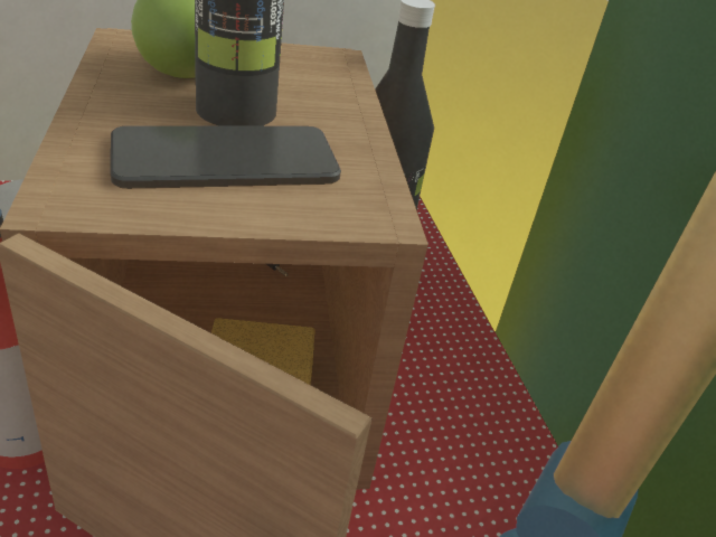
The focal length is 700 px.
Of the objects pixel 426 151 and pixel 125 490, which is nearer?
pixel 125 490

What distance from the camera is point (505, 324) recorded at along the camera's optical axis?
1.200 m

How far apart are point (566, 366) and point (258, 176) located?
713 millimetres

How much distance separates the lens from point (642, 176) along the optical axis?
2.756ft

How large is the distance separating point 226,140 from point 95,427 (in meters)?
0.201

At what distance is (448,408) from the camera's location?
645 mm

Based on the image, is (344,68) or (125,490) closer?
(125,490)

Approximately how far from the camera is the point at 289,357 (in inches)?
23.44

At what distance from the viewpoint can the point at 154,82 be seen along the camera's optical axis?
546 mm

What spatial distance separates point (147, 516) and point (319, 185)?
0.236m

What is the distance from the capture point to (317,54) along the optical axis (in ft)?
2.093

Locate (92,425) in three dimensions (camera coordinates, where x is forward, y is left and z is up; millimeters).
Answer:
(414, 158, -93)

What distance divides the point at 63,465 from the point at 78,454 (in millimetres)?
31

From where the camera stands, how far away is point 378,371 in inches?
18.93

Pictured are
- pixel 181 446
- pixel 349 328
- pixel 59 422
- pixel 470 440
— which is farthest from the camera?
pixel 470 440

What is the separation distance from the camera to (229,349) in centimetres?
32.8

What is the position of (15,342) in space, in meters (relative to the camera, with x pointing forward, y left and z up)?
(0.466, 0.229, -0.050)
